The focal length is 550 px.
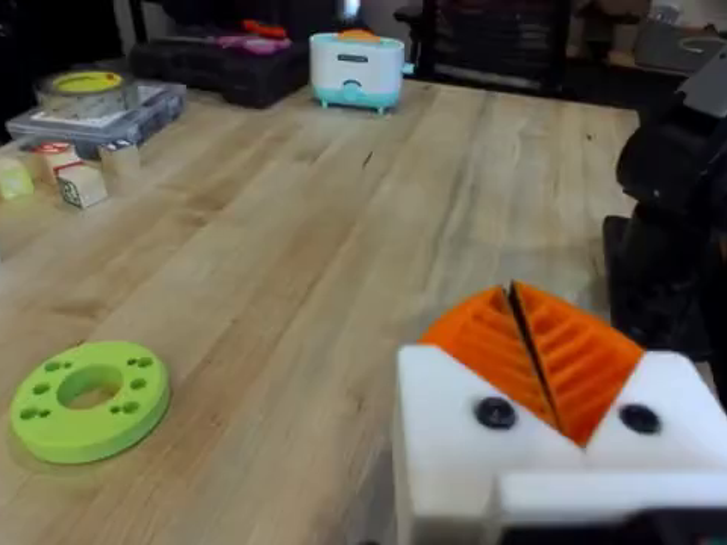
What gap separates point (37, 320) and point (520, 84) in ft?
5.461

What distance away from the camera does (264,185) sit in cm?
61.6

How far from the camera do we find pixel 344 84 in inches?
30.98

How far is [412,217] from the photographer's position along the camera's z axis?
0.570 metres

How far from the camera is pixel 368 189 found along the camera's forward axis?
61.6 cm

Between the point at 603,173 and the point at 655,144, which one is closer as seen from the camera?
the point at 655,144

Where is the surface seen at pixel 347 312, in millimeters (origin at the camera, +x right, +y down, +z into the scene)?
(-13, 32, 444)

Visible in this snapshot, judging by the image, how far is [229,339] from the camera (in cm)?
41.3

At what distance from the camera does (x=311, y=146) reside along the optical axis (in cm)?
70.6

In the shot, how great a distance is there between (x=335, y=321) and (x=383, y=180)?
25.2 cm

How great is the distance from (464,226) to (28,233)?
41.6 centimetres

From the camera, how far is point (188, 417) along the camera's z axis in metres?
0.354

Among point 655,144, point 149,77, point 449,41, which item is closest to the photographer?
point 655,144

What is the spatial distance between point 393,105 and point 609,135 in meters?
0.314

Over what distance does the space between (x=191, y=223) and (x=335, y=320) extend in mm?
202

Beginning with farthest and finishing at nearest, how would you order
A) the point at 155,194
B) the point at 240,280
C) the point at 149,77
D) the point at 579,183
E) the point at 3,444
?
the point at 149,77, the point at 579,183, the point at 155,194, the point at 240,280, the point at 3,444

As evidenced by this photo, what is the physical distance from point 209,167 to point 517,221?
354 millimetres

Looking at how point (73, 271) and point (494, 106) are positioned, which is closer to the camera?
point (73, 271)

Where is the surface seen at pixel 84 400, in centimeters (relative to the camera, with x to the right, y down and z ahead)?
(-17.9, 8.2, 35.6)

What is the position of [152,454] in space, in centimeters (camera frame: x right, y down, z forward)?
(-12.6, 10.9, 33.0)

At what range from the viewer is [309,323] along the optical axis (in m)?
0.432

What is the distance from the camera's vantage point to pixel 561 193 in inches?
24.79
